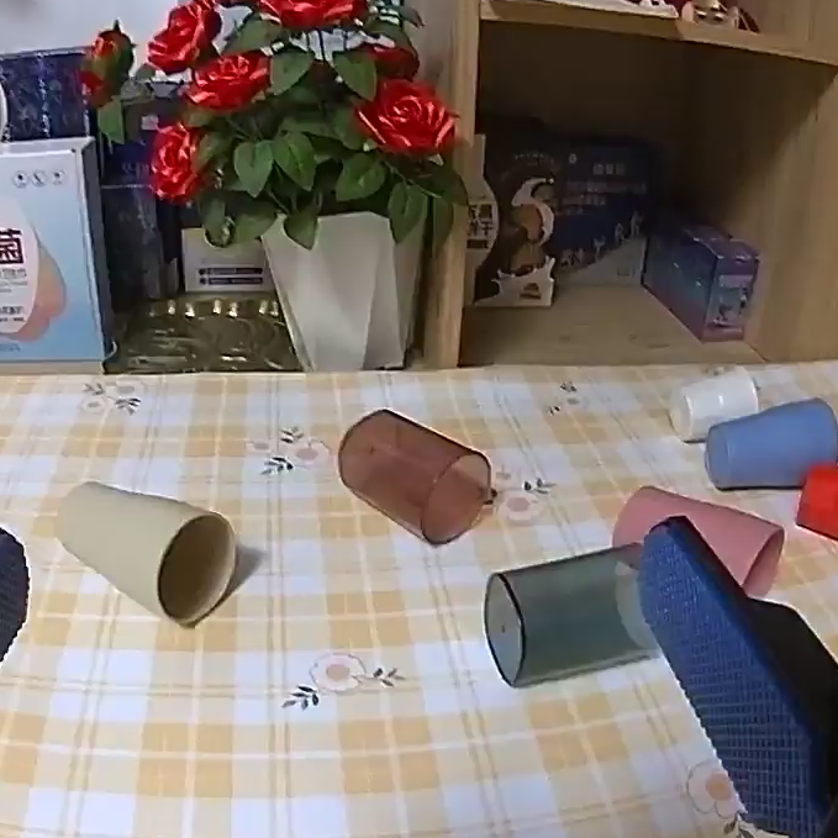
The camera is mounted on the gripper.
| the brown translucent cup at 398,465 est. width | 68 mm |
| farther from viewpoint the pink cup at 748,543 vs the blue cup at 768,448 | the blue cup |
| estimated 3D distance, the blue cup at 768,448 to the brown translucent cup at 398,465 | 303 mm |
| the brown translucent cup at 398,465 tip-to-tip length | 112 mm |
